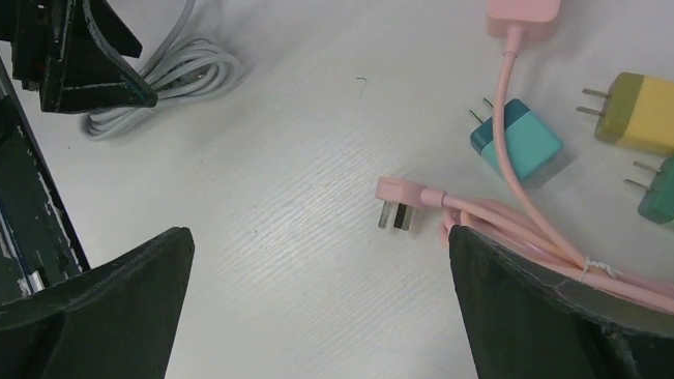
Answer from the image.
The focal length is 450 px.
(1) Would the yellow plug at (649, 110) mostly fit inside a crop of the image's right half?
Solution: yes
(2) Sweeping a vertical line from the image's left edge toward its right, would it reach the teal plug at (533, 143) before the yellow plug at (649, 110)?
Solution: yes
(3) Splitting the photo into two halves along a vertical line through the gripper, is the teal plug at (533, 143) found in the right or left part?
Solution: right
